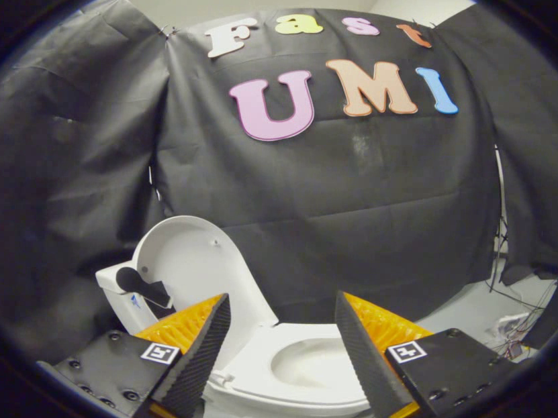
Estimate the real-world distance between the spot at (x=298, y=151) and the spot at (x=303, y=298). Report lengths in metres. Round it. 0.61 meters.
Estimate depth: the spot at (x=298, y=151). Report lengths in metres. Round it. 0.73 meters.
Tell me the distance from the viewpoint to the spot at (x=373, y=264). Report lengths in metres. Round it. 0.72 meters.
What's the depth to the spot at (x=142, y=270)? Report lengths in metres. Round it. 0.29 meters.
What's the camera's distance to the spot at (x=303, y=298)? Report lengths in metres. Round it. 0.76 meters.
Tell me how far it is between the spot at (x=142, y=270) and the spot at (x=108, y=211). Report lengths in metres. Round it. 0.34 meters.
